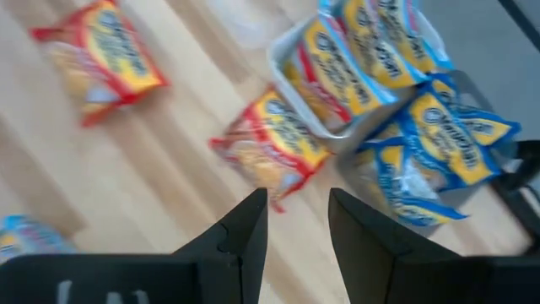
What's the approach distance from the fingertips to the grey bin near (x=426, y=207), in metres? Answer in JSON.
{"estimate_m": 0.167}
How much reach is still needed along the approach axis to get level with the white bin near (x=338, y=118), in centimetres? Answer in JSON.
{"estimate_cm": 23.4}
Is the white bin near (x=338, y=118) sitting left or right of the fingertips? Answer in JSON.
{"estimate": "right"}
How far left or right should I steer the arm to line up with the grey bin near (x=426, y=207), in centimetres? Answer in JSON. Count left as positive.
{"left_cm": -16.0}
